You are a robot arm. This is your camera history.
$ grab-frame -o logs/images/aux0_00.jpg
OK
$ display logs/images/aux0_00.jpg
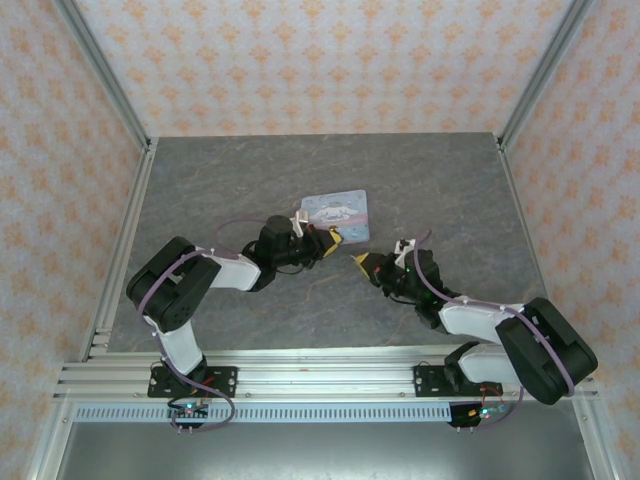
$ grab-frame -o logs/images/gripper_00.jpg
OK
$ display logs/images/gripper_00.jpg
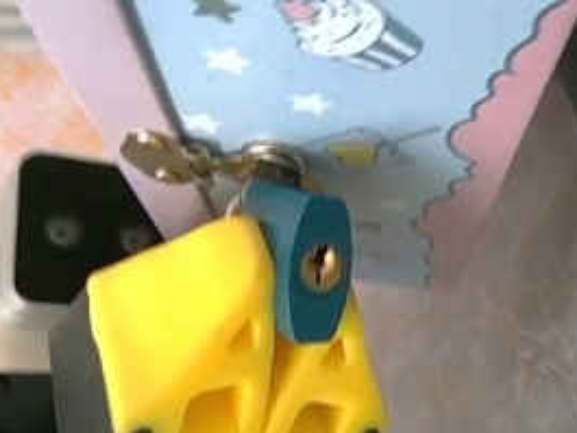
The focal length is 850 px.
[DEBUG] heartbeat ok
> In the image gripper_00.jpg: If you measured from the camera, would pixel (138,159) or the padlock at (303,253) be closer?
padlock at (303,253)
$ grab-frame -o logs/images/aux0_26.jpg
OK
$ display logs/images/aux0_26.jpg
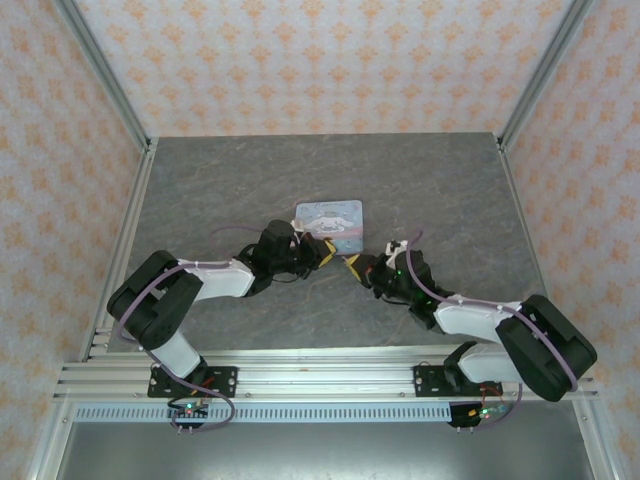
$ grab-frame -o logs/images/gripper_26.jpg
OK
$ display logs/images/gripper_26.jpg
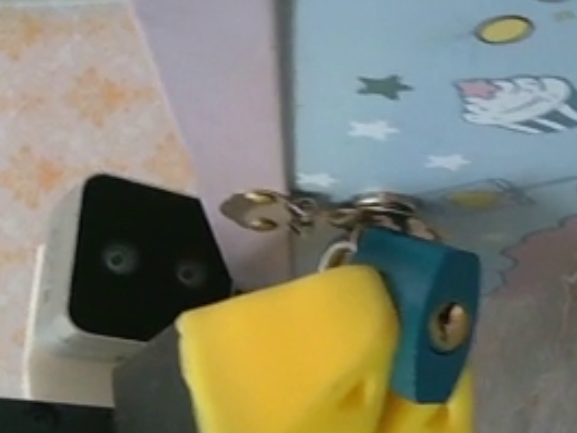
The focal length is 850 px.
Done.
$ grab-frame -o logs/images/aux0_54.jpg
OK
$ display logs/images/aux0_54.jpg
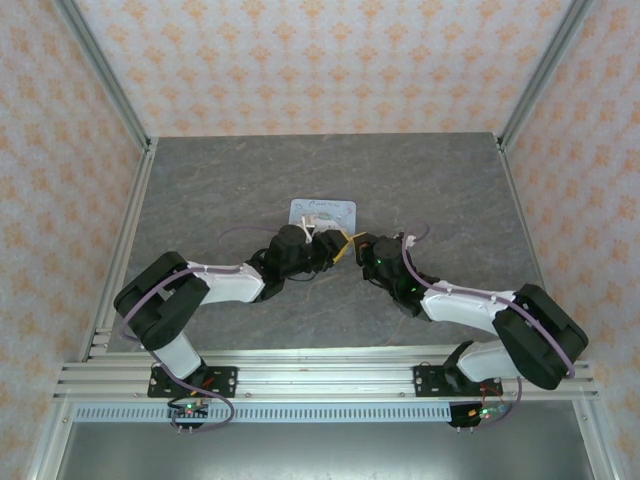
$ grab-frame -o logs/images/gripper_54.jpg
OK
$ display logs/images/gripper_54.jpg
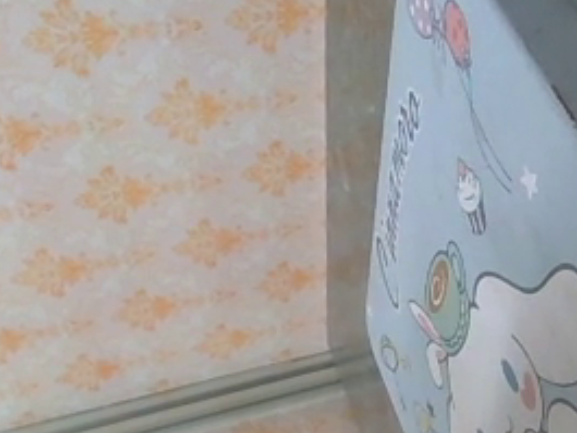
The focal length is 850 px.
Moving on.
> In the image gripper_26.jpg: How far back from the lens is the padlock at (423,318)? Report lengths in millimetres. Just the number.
128
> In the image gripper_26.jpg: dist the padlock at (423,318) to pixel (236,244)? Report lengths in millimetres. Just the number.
56
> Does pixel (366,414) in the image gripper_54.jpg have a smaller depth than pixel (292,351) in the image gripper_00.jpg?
no
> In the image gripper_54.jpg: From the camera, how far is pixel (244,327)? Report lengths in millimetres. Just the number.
838
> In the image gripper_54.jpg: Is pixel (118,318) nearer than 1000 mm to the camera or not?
yes
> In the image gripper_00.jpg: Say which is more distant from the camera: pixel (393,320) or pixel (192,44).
pixel (393,320)
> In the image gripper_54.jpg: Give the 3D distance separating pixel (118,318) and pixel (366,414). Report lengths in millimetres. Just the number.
233
